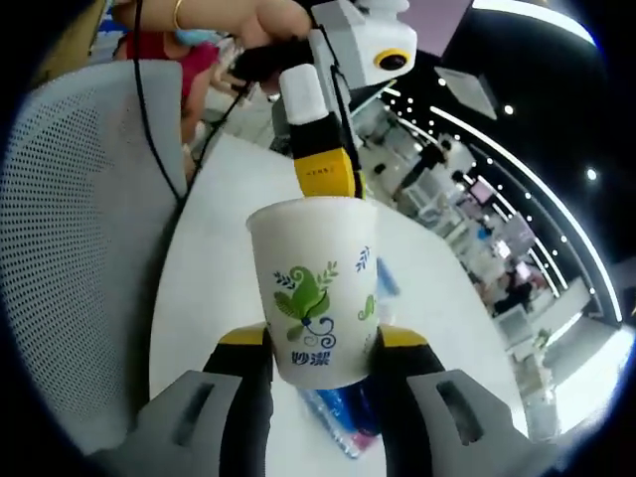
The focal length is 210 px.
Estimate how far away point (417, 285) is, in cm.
47.5
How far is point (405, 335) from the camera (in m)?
0.087
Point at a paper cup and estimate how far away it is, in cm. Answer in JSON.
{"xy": [314, 242], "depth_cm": 7.8}
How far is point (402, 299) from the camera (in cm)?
39.4
